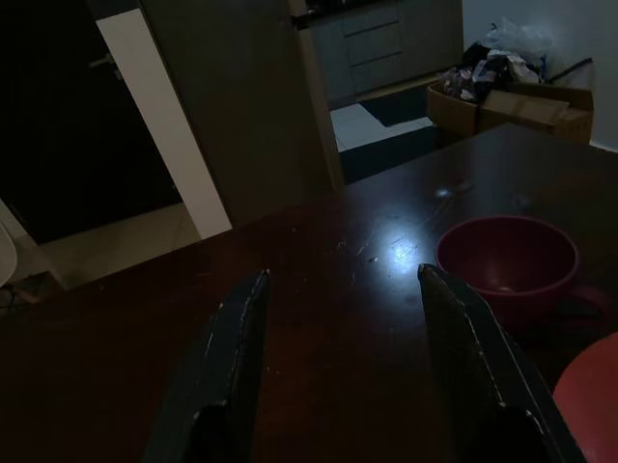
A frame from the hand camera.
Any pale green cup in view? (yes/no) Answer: No.
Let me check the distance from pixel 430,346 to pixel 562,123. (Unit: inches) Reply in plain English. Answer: Approximately 63.2 inches.
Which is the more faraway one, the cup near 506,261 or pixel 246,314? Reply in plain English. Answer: The cup near 506,261, I'd say.
